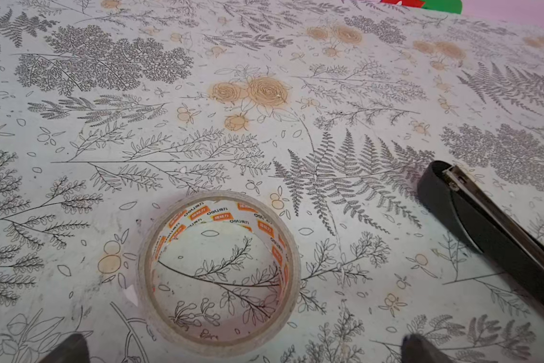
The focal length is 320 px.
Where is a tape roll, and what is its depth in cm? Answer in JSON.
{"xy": [218, 280], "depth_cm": 19.5}
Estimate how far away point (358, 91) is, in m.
0.341
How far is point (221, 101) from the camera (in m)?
0.297
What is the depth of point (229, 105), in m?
0.295
